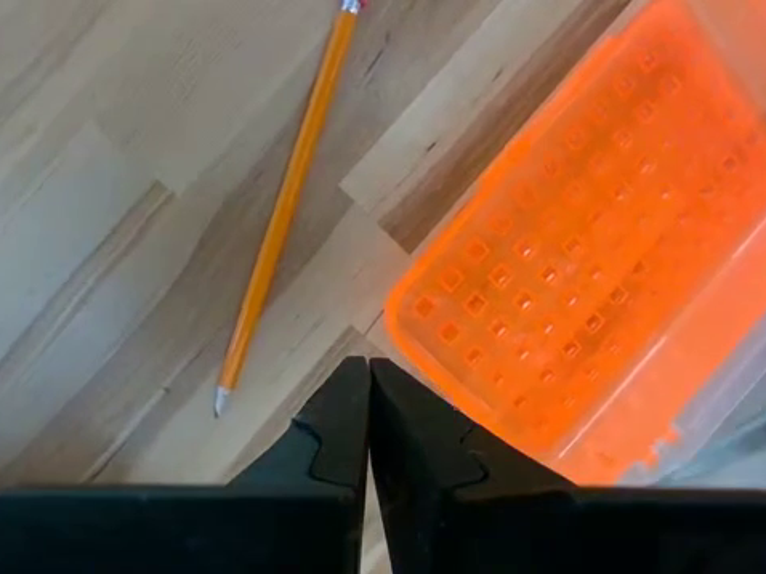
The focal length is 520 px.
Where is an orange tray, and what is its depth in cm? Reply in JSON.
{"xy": [648, 218], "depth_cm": 24.4}
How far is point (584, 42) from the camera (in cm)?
22.9
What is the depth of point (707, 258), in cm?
25.3
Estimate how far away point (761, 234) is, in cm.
25.5
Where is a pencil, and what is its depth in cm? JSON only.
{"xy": [330, 69], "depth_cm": 20.9}
